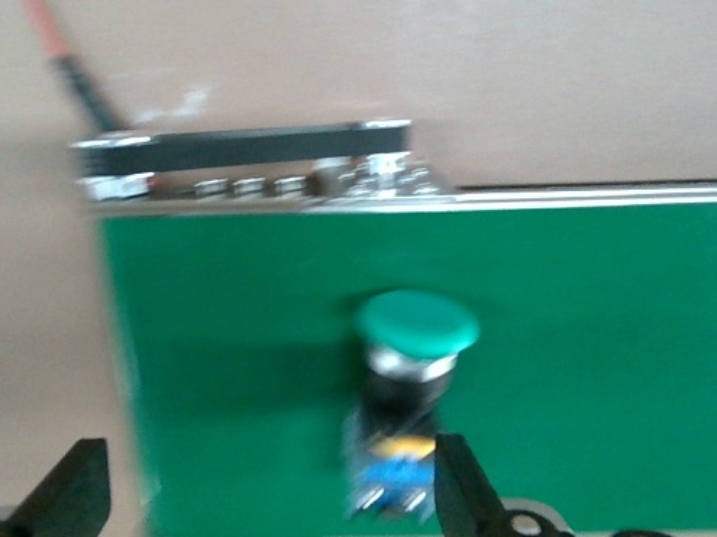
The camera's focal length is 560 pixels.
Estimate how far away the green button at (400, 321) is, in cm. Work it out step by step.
Real size ≈ 4.6 cm
Edges: (357, 314), (478, 335)
Size in the image = √((478 - 357)² + (335 - 314)²) = 123 px
Distance from the camera = focal length · real size / size in the image = 560 · 4.6 / 123 = 20.9 cm
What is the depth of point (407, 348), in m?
0.195
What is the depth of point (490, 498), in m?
0.116
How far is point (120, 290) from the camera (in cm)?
21.1
